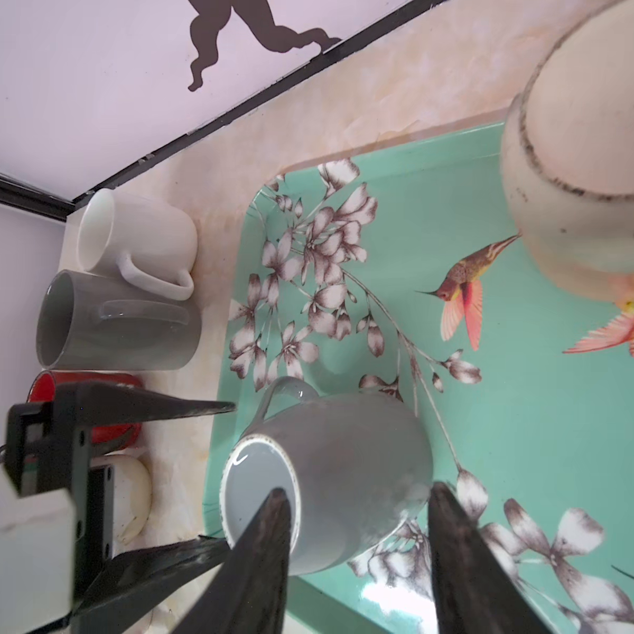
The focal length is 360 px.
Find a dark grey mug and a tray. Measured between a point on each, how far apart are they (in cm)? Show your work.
Dark grey mug: at (104, 326), depth ≈ 30.2 cm
Tray: at (601, 443), depth ≈ 17.8 cm
Difference in the image plane ≈ 34.1 cm
Depth difference = 30.2 - 17.8 = 12.4 cm
Total distance = sqrt(difference in the image plane^2 + depth difference^2) = sqrt(34.1^2 + 12.4^2) = 36.3 cm
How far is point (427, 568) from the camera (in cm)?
21.3
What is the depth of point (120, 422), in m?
0.19
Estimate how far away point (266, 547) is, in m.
0.07
